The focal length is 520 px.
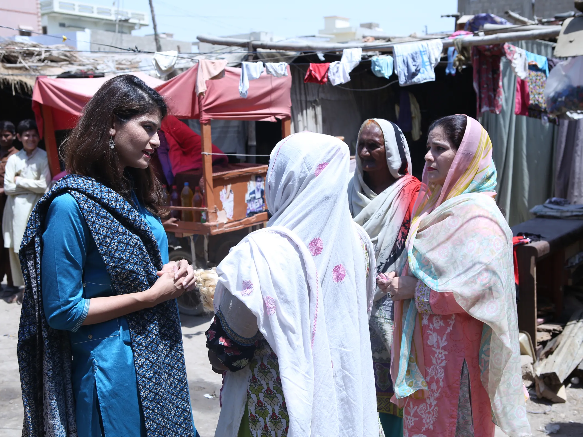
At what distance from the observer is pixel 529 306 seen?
13.3ft

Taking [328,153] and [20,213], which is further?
[20,213]

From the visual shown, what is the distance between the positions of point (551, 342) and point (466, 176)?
2.72 metres

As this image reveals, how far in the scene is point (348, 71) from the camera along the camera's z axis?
20.7ft

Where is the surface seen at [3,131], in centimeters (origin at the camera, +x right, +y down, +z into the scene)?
(-348, -105, 626)

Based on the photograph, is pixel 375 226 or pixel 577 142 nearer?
pixel 375 226

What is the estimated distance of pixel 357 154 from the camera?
2.81m

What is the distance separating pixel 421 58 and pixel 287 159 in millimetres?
5139

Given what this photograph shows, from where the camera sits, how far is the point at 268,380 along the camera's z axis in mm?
1587

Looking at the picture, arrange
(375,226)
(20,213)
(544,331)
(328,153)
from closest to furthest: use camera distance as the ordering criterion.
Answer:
(328,153), (375,226), (544,331), (20,213)

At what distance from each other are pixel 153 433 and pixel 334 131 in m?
7.03

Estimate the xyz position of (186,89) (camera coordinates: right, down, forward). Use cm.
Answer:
(-105, -129, 516)

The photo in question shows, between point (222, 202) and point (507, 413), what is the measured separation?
3924mm

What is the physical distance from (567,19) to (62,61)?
7319 mm

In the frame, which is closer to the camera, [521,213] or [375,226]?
[375,226]

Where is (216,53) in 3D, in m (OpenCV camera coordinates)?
(-1.03, -2.25, 7.05)

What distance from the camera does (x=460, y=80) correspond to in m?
8.50

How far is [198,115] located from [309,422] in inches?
163

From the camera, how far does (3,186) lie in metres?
6.36

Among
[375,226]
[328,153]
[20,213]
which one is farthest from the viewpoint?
[20,213]

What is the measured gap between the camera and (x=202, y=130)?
17.2ft

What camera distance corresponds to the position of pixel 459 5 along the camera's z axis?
552 inches

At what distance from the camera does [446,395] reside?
2.14m
